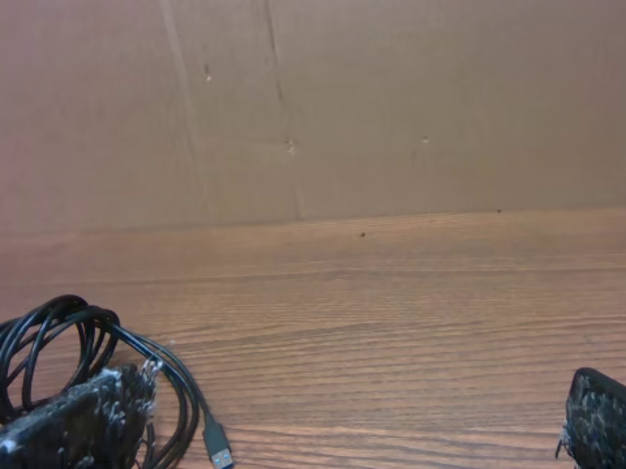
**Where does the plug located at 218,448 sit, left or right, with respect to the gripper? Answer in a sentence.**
To center on the plug located at 218,448, the arm must translate left.

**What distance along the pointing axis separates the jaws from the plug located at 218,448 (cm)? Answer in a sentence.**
The along-axis distance from the fingertips to the plug located at 218,448 works out to 13.1 cm.

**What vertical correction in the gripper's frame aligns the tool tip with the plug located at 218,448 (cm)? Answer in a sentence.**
In the end effector's frame, the vertical correction needed to align with the plug located at 218,448 is 18.7 cm down.

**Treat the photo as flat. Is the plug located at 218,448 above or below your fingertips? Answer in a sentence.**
The plug located at 218,448 appears below the fingertips in the photo.

